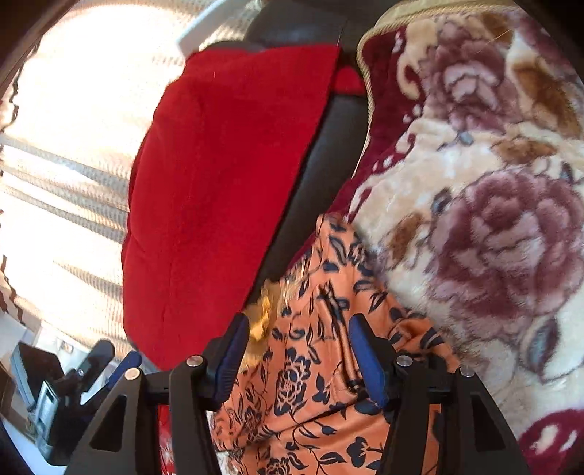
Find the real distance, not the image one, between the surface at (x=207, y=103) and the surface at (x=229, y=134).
approximately 9.8 centimetres
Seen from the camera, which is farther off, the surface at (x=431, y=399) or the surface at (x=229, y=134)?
the surface at (x=229, y=134)
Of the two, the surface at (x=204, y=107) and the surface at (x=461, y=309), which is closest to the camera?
the surface at (x=461, y=309)
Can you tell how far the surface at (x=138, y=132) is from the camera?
approximately 59.2 centimetres
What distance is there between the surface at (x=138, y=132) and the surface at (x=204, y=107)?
approximately 46.8 centimetres
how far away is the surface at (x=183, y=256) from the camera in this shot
approximately 55.2 centimetres
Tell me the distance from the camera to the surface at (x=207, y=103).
approximately 37.1 centimetres
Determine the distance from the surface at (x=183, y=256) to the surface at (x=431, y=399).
approximately 60.8 centimetres
